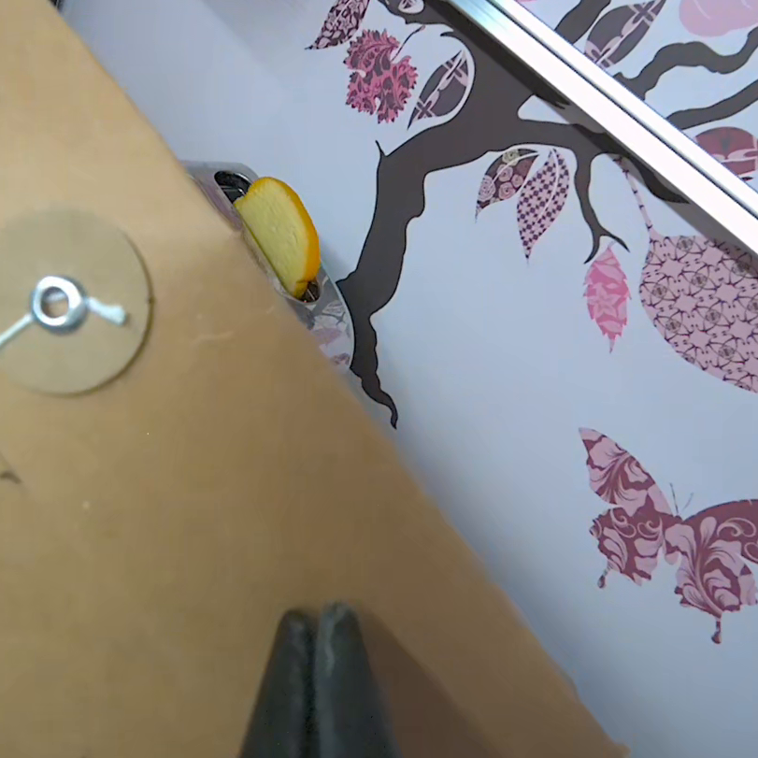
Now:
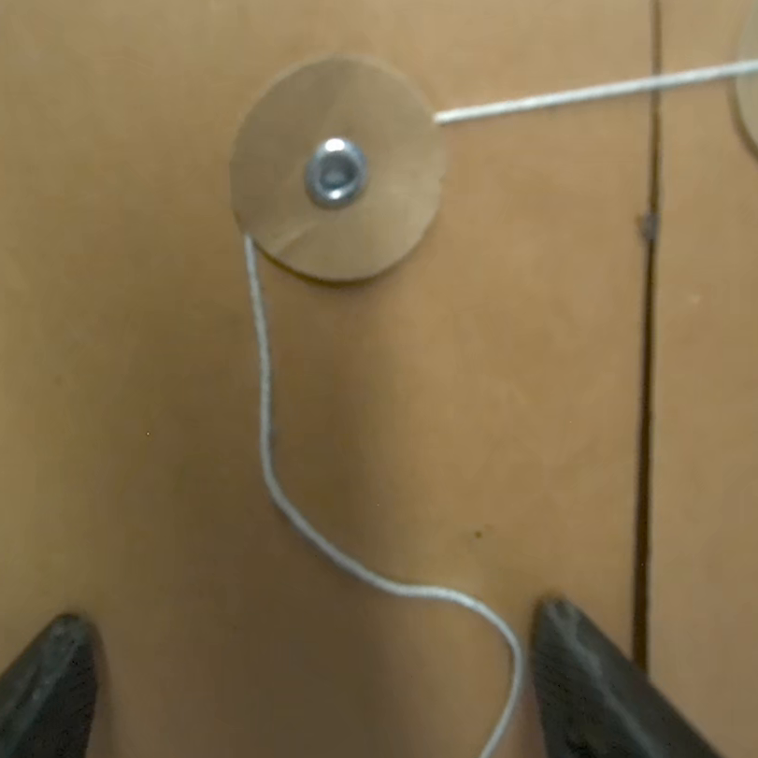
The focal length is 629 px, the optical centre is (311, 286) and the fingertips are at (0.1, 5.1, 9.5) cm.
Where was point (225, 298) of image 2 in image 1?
out of view
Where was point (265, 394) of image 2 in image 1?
out of view
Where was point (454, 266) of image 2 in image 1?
out of view
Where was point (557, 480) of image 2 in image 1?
[113, 683]
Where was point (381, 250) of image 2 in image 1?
out of view
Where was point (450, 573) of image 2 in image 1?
out of view
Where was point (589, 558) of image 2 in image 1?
[197, 727]
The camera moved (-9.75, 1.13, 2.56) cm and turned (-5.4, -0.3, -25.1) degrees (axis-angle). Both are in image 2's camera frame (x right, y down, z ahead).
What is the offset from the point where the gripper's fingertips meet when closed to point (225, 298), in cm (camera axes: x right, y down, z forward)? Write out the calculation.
In image 1: out of view, so can't triangulate
Estimated depth ≈ 8.6 cm
Right of the camera = (x − centre x) × depth ÷ focal length = (225 − 311) × 8.6 ÷ 629 = -1.2 cm
Down from the camera = (y − centre y) × depth ÷ focal length = (298 − 286) × 8.6 ÷ 629 = 0.2 cm
Offset = (right, down, depth) − fingertips = (-1.2, 0.2, 8.6) − (0.1, 5.1, 9.5) = (-1.3, -4.9, -0.9) cm
Between the fingers? no
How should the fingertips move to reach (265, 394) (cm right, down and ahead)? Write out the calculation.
In image 1: out of view, so can't triangulate
Estimated depth ≈ 8.8 cm
Right of the camera = (x − centre x) × depth ÷ focal length = (265 − 311) × 8.8 ÷ 629 = -0.6 cm
Down from the camera = (y − centre y) × depth ÷ focal length = (394 − 286) × 8.8 ÷ 629 = 1.5 cm
Offset = (right, down, depth) − fingertips = (-0.6, 1.5, 8.8) − (0.1, 5.1, 9.5) = (-0.7, -3.6, -0.7) cm
Between the fingers? no
